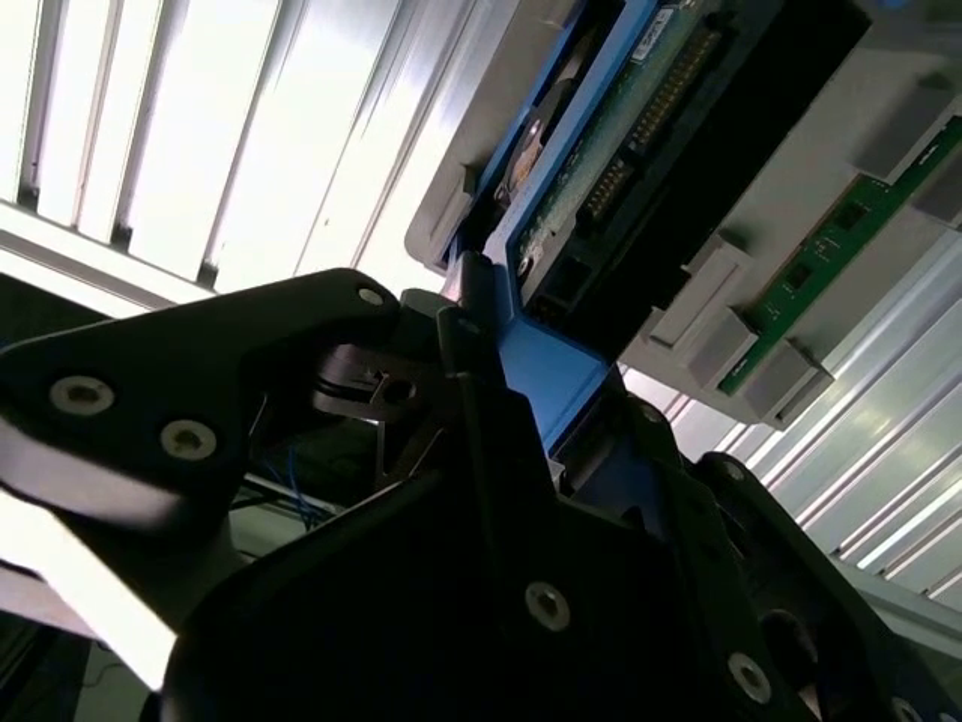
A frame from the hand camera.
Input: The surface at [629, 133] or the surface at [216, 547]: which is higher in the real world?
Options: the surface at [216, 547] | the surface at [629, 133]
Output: the surface at [216, 547]
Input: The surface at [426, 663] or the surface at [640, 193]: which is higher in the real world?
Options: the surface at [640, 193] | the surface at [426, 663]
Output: the surface at [426, 663]
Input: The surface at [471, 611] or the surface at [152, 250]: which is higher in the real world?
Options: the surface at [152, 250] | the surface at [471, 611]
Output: the surface at [471, 611]
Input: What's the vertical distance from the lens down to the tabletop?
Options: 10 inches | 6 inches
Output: 10 inches
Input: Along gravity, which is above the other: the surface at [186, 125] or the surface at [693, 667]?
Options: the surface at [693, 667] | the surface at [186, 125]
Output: the surface at [693, 667]
